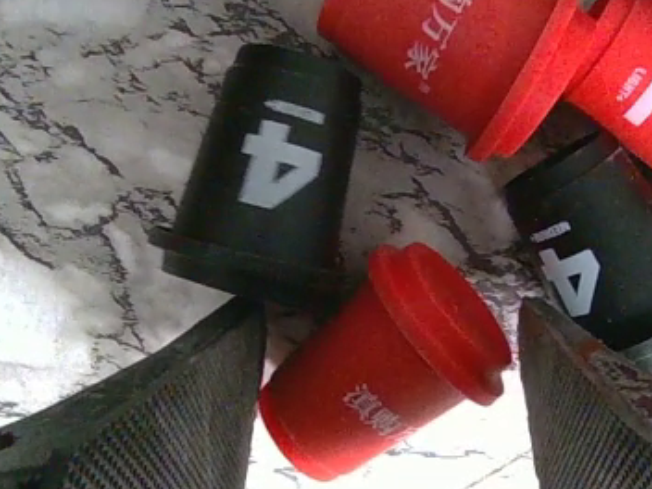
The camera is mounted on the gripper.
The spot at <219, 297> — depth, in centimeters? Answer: 15.4 centimeters.
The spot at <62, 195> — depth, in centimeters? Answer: 14.8 centimeters.
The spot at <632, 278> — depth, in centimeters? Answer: 12.8 centimeters.
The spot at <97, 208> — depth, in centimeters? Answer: 14.9 centimeters.
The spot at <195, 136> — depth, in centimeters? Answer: 14.7 centimeters.
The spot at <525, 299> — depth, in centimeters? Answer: 14.6 centimeters.
